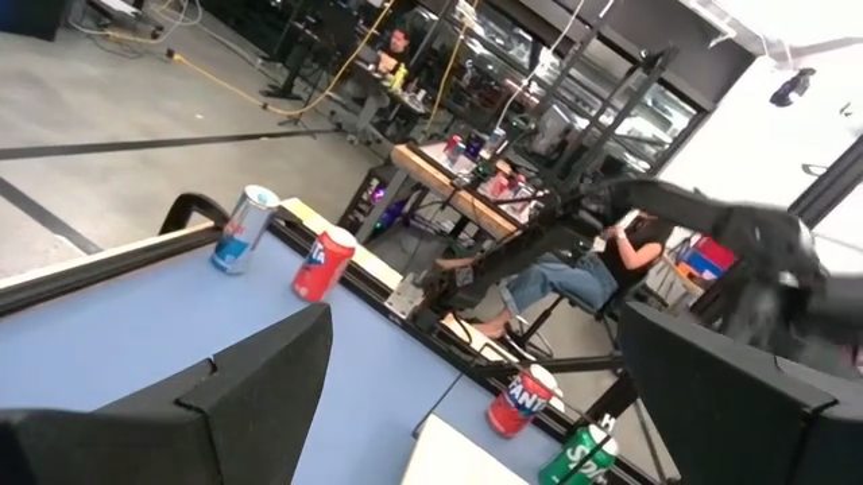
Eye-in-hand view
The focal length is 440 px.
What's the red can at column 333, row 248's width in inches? 2.4
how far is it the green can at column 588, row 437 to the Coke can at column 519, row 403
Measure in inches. 4.4
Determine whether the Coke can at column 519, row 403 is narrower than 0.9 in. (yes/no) no
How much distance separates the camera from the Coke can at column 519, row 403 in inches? 27.8
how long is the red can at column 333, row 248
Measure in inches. 5.1
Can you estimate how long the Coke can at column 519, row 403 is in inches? 5.2
